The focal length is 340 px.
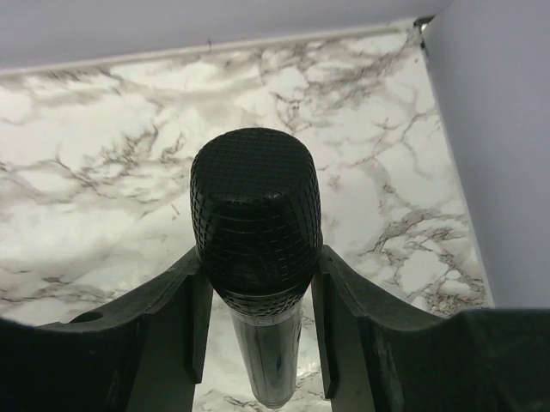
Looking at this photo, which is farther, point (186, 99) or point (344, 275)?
point (186, 99)

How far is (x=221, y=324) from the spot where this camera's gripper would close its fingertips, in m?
0.202

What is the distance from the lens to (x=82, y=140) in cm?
32.4

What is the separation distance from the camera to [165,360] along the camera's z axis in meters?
0.079

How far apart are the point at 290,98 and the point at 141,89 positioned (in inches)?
6.06

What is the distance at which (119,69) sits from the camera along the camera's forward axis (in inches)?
13.31

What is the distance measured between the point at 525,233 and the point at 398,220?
0.434 feet

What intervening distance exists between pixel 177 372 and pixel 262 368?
8.8cm

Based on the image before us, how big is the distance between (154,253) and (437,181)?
0.312 meters

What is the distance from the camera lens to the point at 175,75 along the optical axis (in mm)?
346

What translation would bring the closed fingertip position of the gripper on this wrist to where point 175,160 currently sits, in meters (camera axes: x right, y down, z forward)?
(-0.095, -0.067, 0.186)

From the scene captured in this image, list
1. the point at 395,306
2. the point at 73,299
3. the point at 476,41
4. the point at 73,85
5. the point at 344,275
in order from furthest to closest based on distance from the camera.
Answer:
the point at 476,41
the point at 73,85
the point at 73,299
the point at 344,275
the point at 395,306

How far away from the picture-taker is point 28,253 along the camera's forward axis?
304mm

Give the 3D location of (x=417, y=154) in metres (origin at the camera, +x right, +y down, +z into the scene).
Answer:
(0.157, -0.060, 0.378)

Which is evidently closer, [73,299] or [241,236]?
[241,236]

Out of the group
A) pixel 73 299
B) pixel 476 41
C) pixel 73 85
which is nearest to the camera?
pixel 73 299

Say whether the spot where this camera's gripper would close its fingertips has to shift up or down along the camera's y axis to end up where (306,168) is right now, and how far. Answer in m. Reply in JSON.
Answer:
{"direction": "up", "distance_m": 0.031}

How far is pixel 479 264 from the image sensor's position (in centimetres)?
37.4

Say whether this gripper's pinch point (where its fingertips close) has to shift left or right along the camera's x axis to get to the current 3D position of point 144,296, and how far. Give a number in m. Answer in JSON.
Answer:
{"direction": "left", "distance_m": 0.028}

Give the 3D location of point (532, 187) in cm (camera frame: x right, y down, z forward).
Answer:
(25.6, -2.0, 33.5)

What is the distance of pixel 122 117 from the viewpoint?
0.333m

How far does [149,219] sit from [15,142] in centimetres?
14.4

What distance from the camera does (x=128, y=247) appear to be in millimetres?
318

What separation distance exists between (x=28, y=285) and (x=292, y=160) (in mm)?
318

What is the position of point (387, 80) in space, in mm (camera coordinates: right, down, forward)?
(126, -146, 384)

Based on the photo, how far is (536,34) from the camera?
302 mm
